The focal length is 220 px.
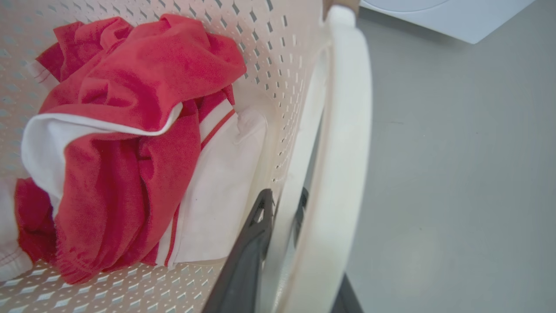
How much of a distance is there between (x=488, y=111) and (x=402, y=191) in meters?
0.124

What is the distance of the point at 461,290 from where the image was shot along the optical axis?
18.7 centimetres

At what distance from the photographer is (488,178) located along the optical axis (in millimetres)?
197

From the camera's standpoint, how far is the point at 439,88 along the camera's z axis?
20.8 centimetres

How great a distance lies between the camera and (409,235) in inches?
7.54

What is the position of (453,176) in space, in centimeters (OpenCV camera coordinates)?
(16.5, 1.9, 19.7)

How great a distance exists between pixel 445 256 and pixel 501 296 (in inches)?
2.71

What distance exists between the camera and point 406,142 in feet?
0.654

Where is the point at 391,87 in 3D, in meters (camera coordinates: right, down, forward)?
(0.112, -0.068, 0.209)

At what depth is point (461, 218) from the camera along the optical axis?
0.193m

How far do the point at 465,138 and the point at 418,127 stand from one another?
0.050m

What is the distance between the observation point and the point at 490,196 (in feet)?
0.644

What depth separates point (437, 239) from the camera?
0.627 feet

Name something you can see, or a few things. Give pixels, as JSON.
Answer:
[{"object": "white appliance", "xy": [440, 12]}]

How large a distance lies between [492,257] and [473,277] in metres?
0.027
